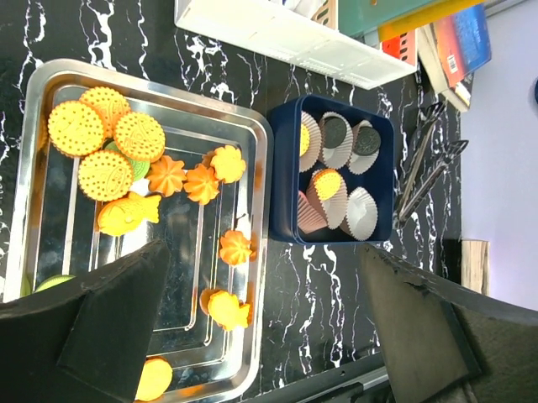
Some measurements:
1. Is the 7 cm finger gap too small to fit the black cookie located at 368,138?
No
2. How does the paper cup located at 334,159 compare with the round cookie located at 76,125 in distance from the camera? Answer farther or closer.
Farther
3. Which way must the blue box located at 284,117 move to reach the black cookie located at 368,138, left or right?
Right
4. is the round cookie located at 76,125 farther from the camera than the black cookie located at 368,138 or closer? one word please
Closer
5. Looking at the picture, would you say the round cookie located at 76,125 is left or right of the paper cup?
Left
